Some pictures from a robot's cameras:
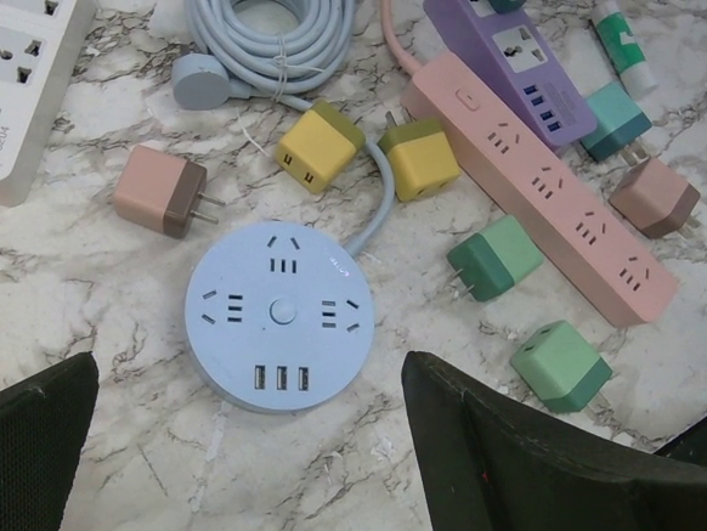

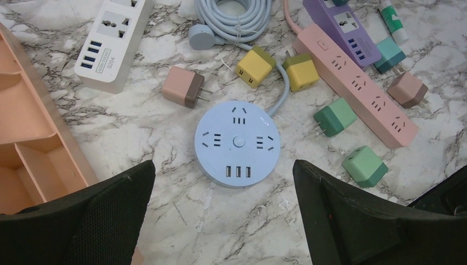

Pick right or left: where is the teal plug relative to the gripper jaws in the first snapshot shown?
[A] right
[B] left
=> [A] right
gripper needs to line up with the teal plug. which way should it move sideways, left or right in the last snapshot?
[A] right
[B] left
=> [A] right
